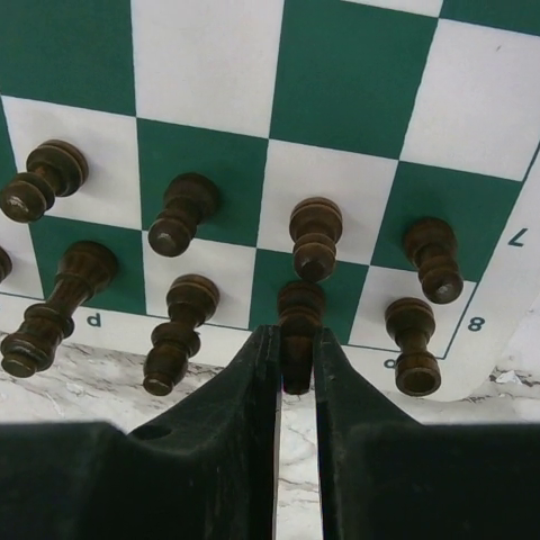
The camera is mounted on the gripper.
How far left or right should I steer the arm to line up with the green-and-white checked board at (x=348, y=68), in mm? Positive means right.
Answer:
+14
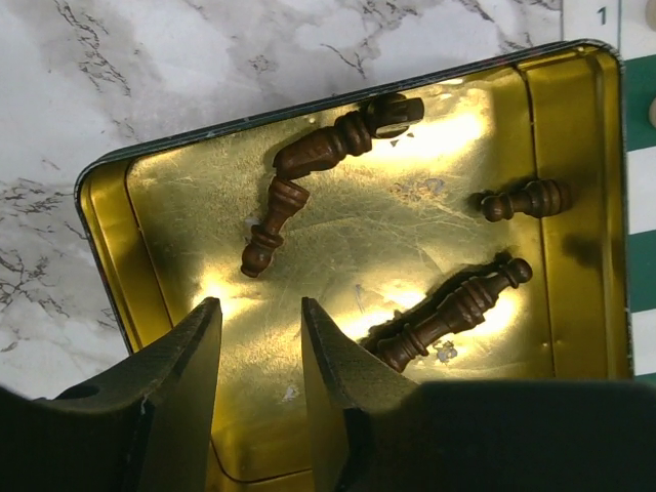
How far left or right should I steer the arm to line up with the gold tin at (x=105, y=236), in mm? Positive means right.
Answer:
-53
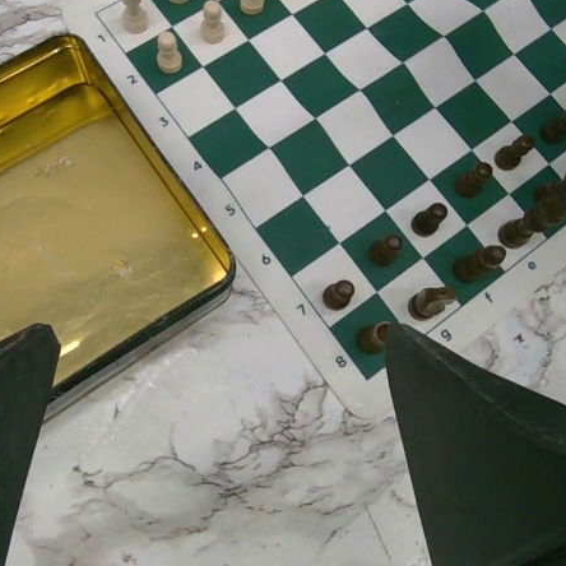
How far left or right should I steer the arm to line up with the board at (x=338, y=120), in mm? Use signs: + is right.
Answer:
+69
